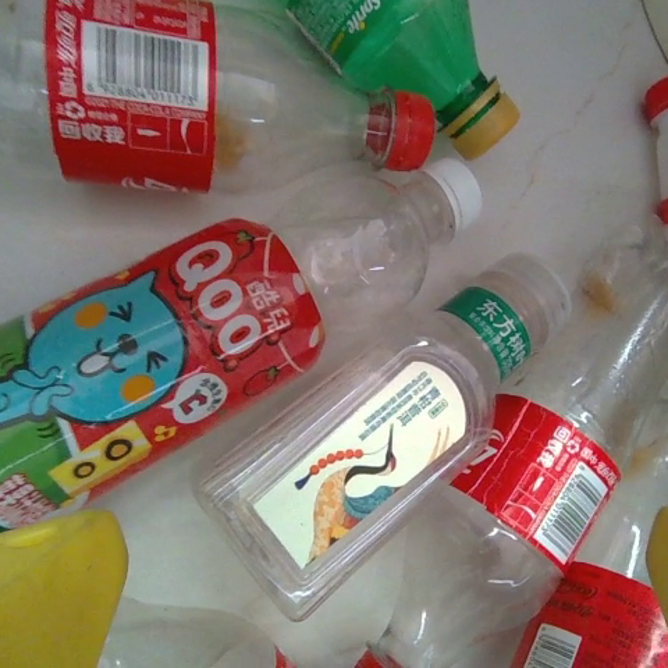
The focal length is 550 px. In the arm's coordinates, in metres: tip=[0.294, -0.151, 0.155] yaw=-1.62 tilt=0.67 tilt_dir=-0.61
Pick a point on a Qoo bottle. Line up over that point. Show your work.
Qoo bottle: pixel (139, 362)
Going straight down, the gripper lands at: (281, 471)
Gap right in the picture: about -0.042 m
Gap up in the picture: about 0.033 m
Picture right, in the arm's axes = (cos(yaw), sin(yaw)) = (cos(-1.62), sin(-1.62)) = (-0.049, -0.999)
Picture up, in the arm's axes = (-sin(yaw), cos(yaw)) = (0.999, -0.049)
Move = gap right * picture right + gap up * picture up = -0.042 * (-0.049, -0.999) + 0.033 * (0.999, -0.049) = (0.035, 0.040) m
New position = tip + move = (0.294, -0.151) + (0.035, 0.040) = (0.329, -0.111) m
Length of the move = sqrt(0.035^2 + 0.040^2) = 0.053 m
Lined up already (within 0.02 m)? 0.053 >= 0.02, so no
